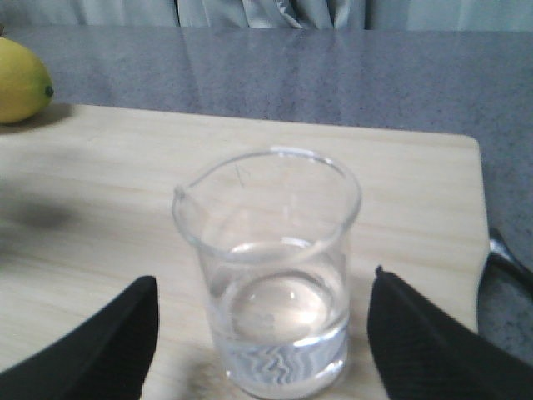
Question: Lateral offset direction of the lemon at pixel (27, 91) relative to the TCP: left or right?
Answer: Left for the lemon at pixel (27, 91).

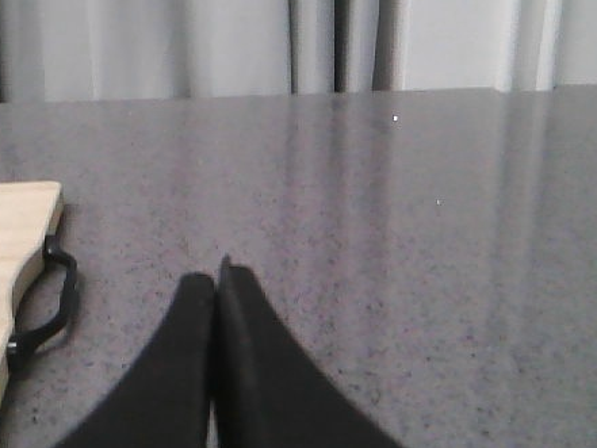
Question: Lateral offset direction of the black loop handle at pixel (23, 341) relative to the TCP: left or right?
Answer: Left for the black loop handle at pixel (23, 341).

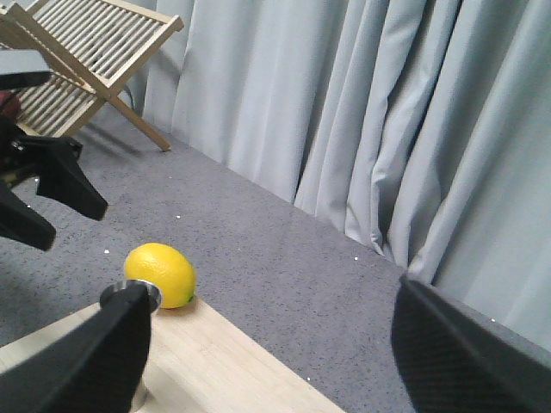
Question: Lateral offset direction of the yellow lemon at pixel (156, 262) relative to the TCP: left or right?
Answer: Left for the yellow lemon at pixel (156, 262).

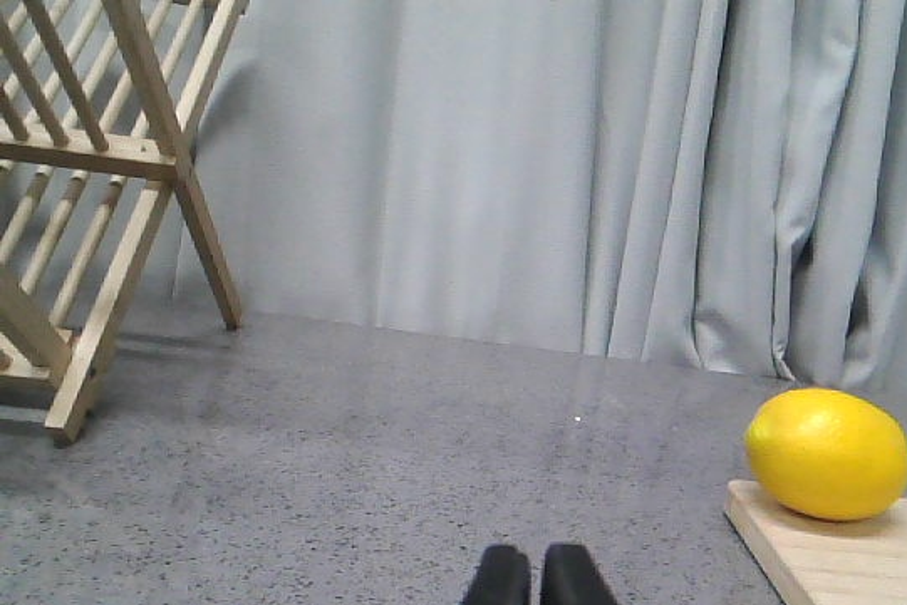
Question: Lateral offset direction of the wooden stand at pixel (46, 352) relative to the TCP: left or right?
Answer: Left for the wooden stand at pixel (46, 352).

